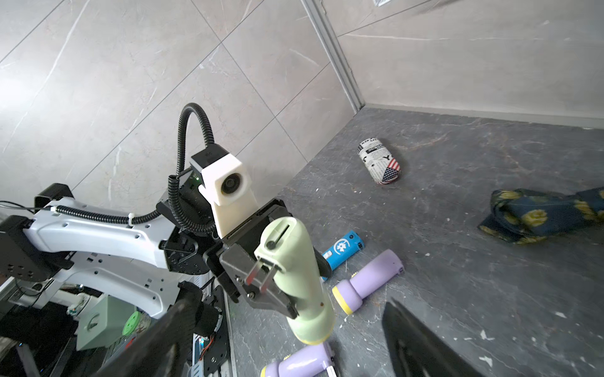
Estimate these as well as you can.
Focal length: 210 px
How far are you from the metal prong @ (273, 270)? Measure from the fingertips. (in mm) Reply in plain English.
The metal prong @ (273, 270) sits 42 millimeters from the gripper's fingertips.
